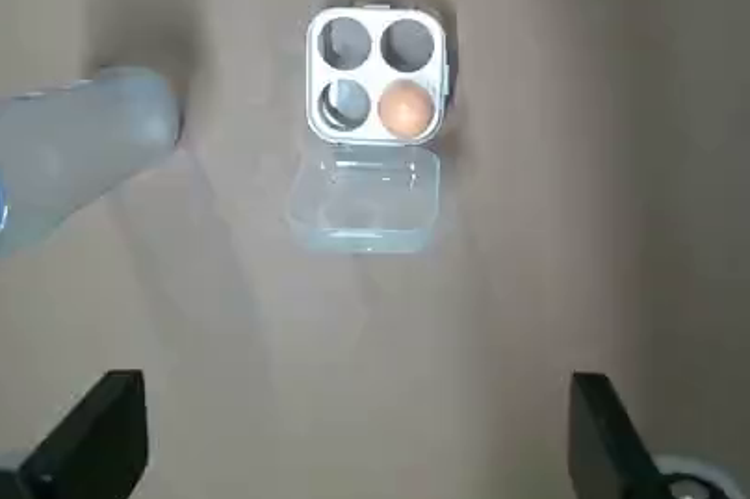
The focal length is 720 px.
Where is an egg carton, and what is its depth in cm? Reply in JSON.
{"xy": [362, 47], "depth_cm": 55.3}
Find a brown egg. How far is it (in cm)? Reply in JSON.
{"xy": [407, 106], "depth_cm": 53.3}
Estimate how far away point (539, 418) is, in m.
0.622
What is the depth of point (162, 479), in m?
0.659
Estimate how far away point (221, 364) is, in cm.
63.3
